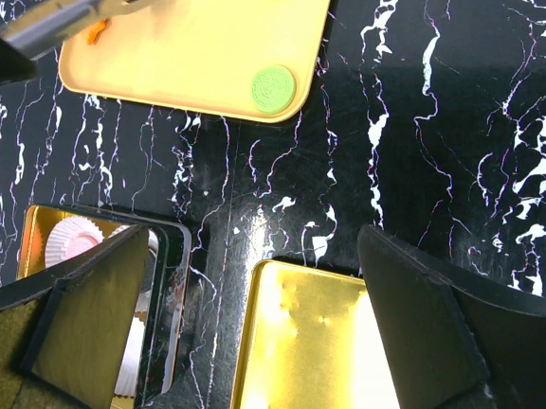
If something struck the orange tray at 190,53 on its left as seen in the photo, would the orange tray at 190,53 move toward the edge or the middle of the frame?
the middle
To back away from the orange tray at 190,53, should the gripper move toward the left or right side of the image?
right
